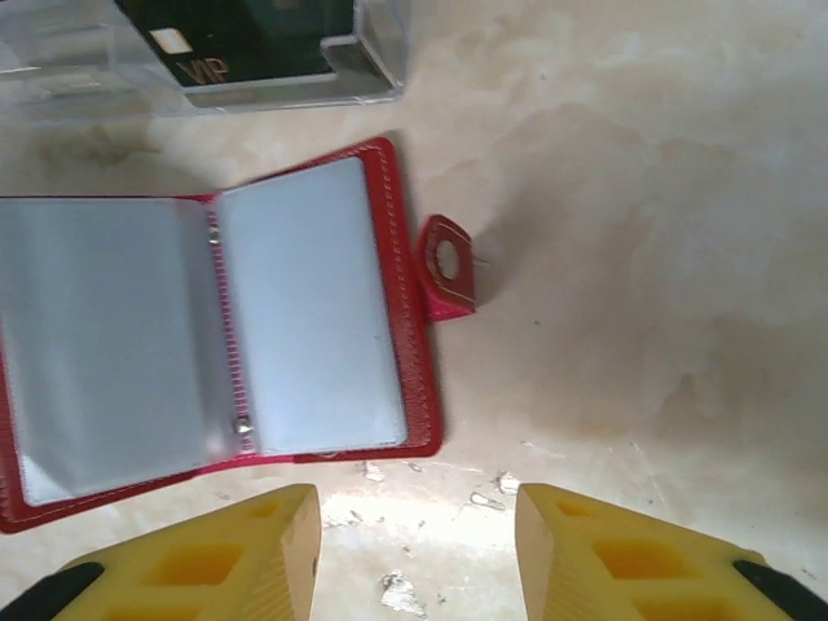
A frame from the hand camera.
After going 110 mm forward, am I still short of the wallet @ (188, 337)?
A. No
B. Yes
A.
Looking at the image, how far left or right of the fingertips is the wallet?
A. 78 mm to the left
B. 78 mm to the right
A.
